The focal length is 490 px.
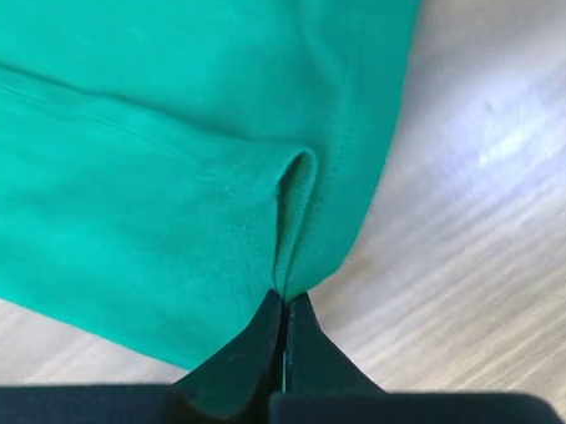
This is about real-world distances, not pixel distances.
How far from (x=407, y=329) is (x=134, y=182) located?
130 mm

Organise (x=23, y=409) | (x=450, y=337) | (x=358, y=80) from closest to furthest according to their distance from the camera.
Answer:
(x=23, y=409) < (x=358, y=80) < (x=450, y=337)

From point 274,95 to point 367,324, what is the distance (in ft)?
0.338

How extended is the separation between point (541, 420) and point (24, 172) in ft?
0.699

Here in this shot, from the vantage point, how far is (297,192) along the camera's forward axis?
0.629 ft

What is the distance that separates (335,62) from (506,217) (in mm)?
92

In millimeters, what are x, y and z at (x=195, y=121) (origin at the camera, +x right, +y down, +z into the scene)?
(-34, -35, 195)

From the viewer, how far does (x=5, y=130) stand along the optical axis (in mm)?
201

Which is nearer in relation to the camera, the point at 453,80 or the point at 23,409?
the point at 23,409

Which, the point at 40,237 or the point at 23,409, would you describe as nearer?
the point at 23,409

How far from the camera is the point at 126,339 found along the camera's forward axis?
0.212 metres

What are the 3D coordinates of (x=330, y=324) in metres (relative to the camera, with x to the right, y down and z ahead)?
(0.021, 0.049, 0.209)

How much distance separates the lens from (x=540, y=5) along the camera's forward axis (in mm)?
178

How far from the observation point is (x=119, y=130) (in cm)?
19.7

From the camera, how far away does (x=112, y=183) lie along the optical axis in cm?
20.1

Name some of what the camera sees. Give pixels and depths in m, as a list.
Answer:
- cloth (131, 124): 0.196 m

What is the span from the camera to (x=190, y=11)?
188mm

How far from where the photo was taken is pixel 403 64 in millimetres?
183
